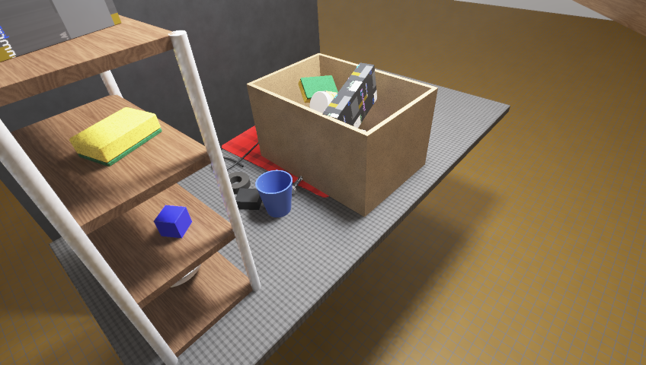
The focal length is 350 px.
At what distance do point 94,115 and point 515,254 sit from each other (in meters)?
1.599

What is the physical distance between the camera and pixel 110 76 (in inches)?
23.84

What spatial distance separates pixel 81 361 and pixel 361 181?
127.1cm

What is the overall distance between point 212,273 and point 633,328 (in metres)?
1.484

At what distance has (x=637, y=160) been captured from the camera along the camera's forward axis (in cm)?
196.3

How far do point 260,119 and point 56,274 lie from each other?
1.361 m

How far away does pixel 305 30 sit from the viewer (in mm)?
1517

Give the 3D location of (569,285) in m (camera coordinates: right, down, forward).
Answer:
(0.985, 0.413, 1.389)

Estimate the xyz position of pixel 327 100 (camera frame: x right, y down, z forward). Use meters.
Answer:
(0.010, -0.197, 0.837)

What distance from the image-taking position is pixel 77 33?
1.223ft

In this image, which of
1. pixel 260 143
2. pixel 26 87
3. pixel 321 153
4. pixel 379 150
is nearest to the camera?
pixel 26 87

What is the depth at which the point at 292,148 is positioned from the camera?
868 mm

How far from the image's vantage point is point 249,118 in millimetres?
1482

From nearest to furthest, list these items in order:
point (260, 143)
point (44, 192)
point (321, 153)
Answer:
point (44, 192) → point (321, 153) → point (260, 143)

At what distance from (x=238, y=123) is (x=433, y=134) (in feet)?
2.632

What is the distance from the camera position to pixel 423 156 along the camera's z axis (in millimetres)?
905

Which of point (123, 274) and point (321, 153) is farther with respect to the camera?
point (321, 153)

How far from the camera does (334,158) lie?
30.08 inches

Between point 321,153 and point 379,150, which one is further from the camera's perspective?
point 321,153

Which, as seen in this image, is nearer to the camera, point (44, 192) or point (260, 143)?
point (44, 192)

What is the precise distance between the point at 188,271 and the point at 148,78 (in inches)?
32.68

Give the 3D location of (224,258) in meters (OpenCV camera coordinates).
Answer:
(-0.203, 0.156, 0.715)

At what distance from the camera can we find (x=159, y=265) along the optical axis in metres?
0.517
